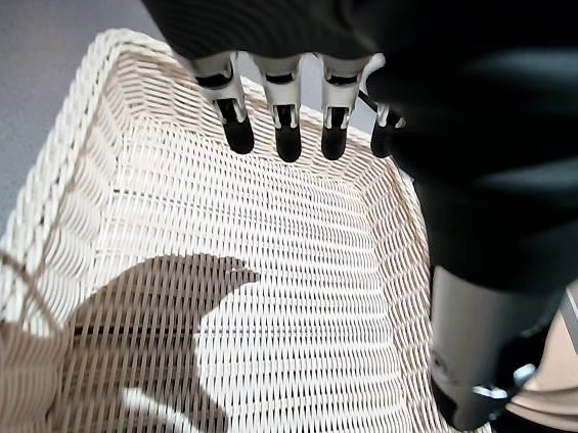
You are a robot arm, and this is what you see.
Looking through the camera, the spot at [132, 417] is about 188 mm away.
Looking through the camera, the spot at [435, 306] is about 75 mm away.
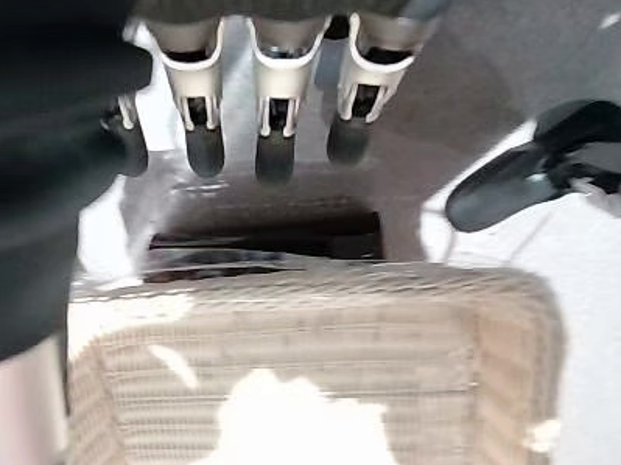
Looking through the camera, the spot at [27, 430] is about 72 mm away.
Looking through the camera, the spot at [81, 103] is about 58 mm away.
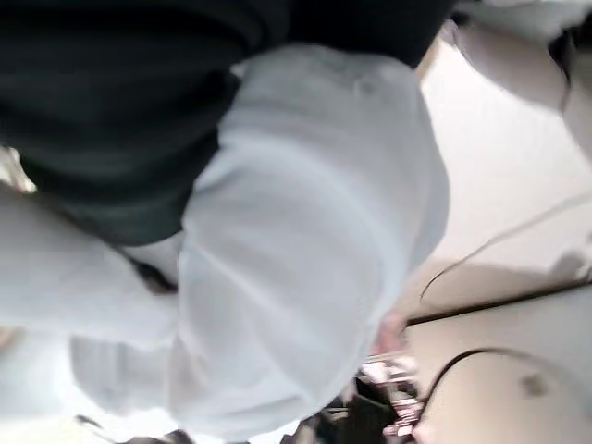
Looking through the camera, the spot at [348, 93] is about 108 mm away.
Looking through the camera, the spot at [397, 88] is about 114 mm away.
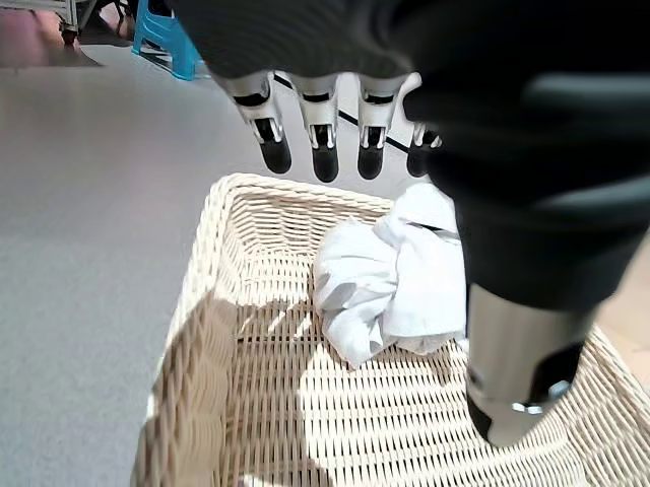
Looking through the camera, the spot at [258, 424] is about 213 mm away.
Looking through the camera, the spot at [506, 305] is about 65 mm away.
